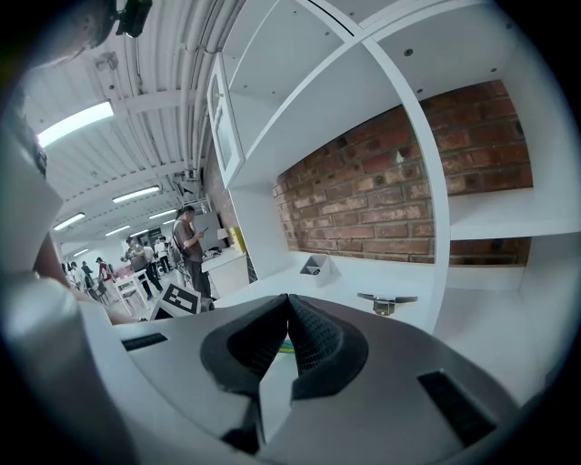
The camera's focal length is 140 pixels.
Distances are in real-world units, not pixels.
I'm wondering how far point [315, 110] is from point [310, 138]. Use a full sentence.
Point [315, 110] lies at a distance from point [310, 138] of about 134 mm.
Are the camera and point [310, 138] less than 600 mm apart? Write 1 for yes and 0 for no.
1
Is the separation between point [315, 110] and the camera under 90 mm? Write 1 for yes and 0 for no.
0
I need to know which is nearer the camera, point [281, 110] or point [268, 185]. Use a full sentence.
Between point [268, 185] and point [281, 110], the nearer to the camera turns out to be point [281, 110].
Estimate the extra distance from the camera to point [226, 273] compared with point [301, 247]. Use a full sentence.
Subtracting the depth of point [301, 247] from that of point [226, 273] gives 570 mm.
